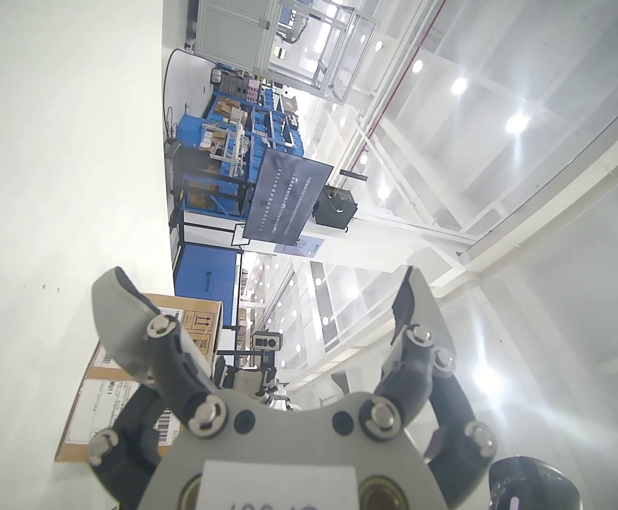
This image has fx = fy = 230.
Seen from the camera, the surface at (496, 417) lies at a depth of 3.6 m.
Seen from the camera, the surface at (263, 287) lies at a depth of 6.1 m.
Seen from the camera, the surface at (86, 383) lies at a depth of 0.3 m.
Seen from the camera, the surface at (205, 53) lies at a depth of 2.6 m.
